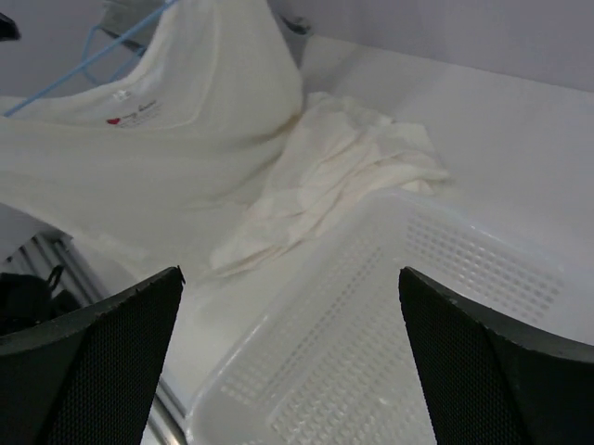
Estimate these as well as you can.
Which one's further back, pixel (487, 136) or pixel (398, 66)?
I think pixel (398, 66).
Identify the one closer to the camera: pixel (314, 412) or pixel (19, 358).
Closer: pixel (19, 358)
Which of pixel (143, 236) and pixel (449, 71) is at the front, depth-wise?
Pixel (143, 236).
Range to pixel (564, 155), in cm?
It's about 49.6 cm away.
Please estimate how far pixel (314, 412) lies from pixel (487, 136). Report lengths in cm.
Somewhere around 46.3 cm.
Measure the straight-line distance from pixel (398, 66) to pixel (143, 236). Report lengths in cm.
Best guess: 56.0 cm.
